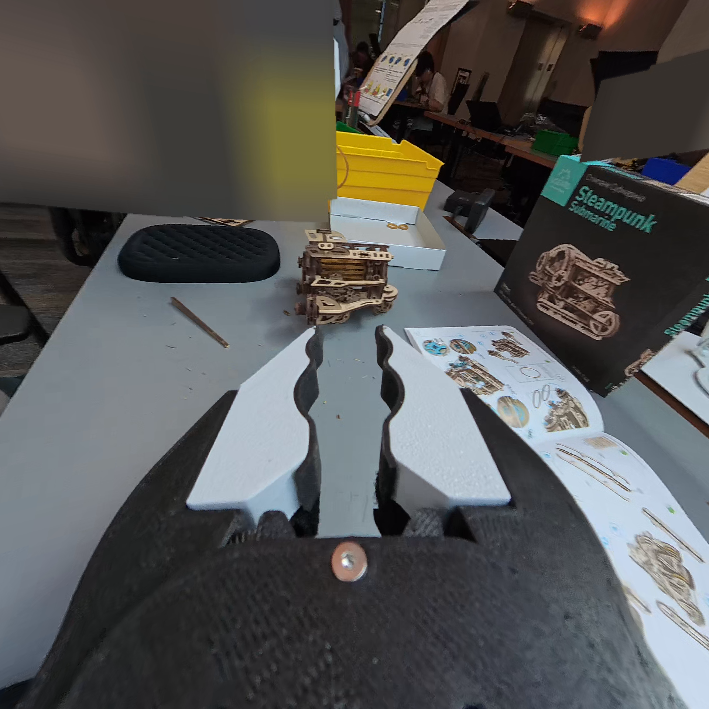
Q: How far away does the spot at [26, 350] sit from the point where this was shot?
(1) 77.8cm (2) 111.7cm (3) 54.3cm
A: 2
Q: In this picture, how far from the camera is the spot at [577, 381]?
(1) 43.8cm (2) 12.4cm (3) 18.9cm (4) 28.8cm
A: 4
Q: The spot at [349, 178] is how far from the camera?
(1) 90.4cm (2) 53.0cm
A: 2
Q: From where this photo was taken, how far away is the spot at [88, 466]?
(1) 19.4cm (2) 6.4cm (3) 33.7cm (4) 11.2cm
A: 1
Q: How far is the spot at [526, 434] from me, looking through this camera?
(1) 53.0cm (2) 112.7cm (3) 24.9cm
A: 3
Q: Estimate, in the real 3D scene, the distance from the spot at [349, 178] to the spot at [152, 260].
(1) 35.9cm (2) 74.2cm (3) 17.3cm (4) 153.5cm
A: 1
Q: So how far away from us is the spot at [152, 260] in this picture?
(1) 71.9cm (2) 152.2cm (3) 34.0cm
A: 3
